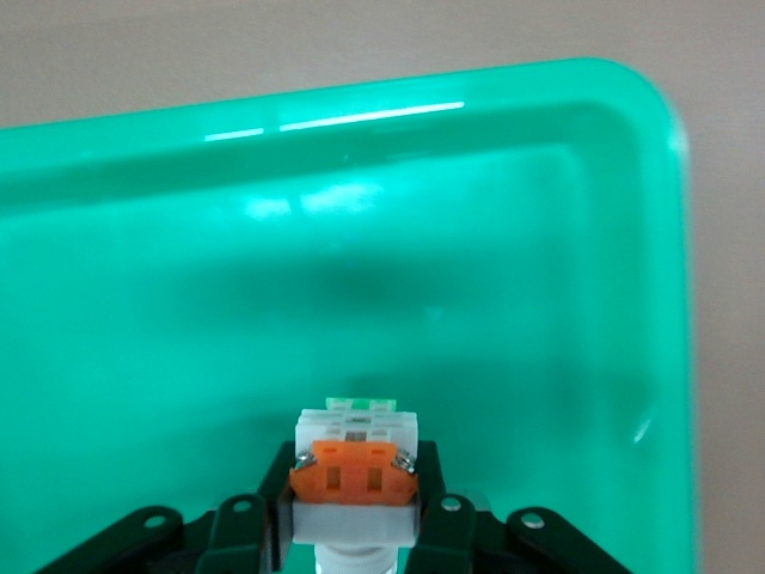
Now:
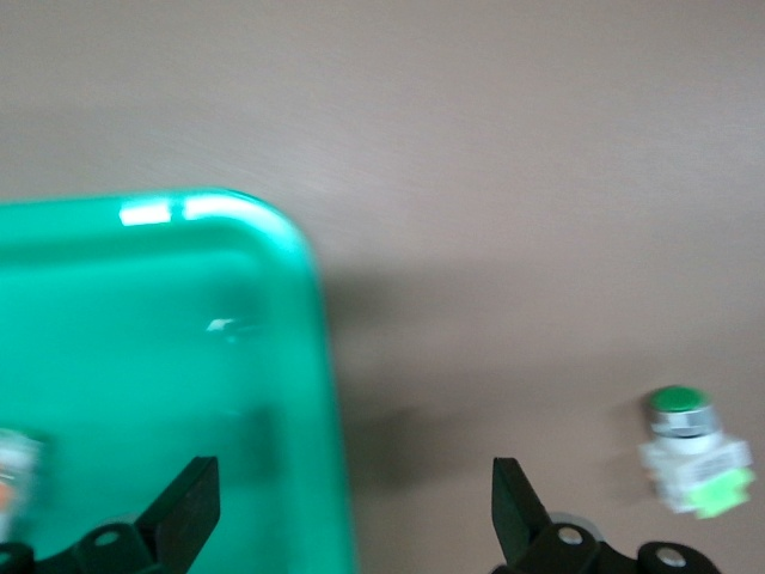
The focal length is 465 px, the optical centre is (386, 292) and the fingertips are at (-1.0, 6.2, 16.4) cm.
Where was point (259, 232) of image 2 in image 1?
[631, 121]
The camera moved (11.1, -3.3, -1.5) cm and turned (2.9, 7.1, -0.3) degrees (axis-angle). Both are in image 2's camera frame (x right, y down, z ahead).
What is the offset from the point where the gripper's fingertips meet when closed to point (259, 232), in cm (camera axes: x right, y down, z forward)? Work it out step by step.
Same point in image 1: (631, 121)
Lens distortion: small
Corrected for the turn = (631, 121) rotated by (-2.9, -7.1, 0.3) degrees = (559, 157)
Parallax in x = 559 − 259 = 300 px
Pixels from centre = 559 − 386 = 173 px
Depth = (focal length × move right − pixels from centre × move ahead) / parallax = (465 × 11.1 − 173 × (-1.5)) / 300 = (5161.5 − (-259.5)) / 300 = 5421 / 300 = 18.1 cm
Right of the camera = (x − centre x) × depth / focal length = (259 − 386) × 18.1 / 465 = -4.9 cm
Down from the camera = (y − centre y) × depth / focal length = (232 − 292) × 18.1 / 465 = -2.3 cm
Offset = (right, down, depth) − fingertips = (-4.9, -2.3, 18.1) − (-1.0, 6.2, 16.4) = (-3.9, -8.5, 1.7) cm
Between the fingers? no
